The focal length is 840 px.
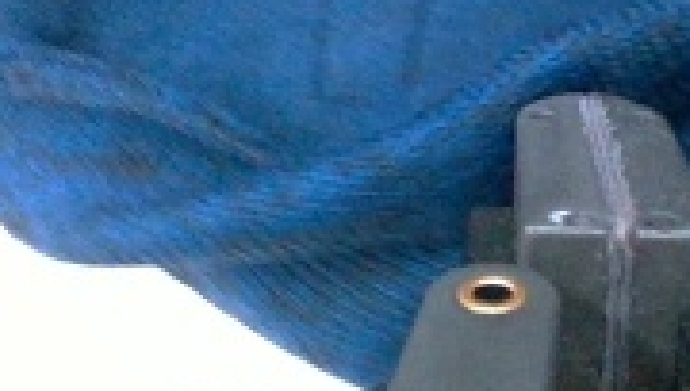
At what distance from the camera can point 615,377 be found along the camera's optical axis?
0.075 metres

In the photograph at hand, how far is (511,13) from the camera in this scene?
5.14 inches

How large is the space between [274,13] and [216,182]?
3.8cm

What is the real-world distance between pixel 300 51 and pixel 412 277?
4.8 centimetres

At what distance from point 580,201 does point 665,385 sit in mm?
18

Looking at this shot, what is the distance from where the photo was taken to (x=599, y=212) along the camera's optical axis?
0.242 feet

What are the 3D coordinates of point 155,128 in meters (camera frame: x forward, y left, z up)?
(0.129, 0.027, 0.010)

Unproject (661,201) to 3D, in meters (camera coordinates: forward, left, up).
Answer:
(0.075, -0.030, -0.001)

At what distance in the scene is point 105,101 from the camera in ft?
0.426

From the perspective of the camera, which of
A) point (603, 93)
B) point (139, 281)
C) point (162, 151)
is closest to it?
point (603, 93)

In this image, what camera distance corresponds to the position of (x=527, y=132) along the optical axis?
3.60 inches

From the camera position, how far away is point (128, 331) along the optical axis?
5.70 inches

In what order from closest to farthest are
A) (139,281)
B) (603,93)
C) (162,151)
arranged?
(603,93)
(162,151)
(139,281)

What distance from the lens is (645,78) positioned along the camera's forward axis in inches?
4.21

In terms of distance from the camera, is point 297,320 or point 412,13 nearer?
point 297,320

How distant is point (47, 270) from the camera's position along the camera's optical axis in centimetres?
15.3

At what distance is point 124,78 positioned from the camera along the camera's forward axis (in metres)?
0.131

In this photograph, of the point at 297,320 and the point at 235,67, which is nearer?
the point at 297,320

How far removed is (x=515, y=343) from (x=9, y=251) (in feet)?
0.380

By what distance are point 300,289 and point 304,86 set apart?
1.46 inches

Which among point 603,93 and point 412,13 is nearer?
point 603,93

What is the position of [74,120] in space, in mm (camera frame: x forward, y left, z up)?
(132, 39, 12)
